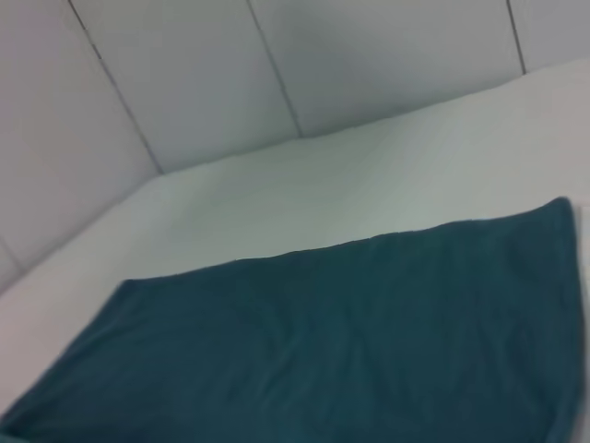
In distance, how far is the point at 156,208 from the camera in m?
1.003

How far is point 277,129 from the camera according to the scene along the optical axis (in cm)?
104.0

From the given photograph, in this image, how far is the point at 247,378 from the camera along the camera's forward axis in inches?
17.60

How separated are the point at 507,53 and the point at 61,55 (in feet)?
2.560

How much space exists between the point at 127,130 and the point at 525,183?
848 millimetres

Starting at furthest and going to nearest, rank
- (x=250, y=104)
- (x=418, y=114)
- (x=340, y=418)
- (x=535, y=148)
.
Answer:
1. (x=250, y=104)
2. (x=418, y=114)
3. (x=535, y=148)
4. (x=340, y=418)

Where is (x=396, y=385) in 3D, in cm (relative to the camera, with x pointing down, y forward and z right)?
(10.8, 37.5, 6.4)

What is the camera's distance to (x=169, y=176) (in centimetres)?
116.9

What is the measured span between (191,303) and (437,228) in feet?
0.894

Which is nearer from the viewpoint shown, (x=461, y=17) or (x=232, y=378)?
(x=232, y=378)

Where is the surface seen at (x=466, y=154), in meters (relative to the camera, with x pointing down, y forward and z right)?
(-0.083, 0.673, 0.199)

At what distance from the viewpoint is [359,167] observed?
779 mm

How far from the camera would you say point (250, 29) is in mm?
957

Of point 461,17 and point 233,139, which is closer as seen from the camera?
point 461,17

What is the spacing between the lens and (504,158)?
0.622 metres

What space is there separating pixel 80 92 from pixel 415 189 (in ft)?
2.402

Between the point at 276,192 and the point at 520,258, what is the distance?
44.0cm

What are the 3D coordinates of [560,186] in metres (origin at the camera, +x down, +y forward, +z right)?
(-0.034, 0.524, 0.241)

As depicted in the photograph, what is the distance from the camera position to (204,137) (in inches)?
43.98

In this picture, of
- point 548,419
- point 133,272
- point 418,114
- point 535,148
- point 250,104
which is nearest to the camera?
point 548,419

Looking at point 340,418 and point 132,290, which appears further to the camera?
point 132,290

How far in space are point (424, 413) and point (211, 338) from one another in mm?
242

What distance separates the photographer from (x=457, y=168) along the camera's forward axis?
25.51 inches
